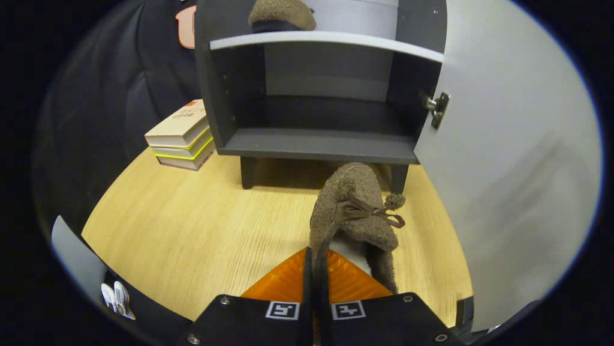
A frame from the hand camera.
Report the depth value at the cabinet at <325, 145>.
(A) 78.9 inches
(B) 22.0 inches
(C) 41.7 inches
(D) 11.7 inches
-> (D) 11.7 inches
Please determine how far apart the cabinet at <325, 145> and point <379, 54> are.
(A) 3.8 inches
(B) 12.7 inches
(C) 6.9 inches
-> (B) 12.7 inches
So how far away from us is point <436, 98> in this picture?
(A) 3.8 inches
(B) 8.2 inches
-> (B) 8.2 inches
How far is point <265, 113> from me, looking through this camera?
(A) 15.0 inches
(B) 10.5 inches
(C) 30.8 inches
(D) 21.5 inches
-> (A) 15.0 inches
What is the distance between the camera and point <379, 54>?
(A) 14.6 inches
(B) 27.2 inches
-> (A) 14.6 inches
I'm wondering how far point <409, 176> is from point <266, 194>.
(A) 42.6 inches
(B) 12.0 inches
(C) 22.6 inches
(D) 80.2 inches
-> (B) 12.0 inches
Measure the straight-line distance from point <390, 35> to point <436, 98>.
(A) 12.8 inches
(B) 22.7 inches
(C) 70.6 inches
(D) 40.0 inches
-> (A) 12.8 inches
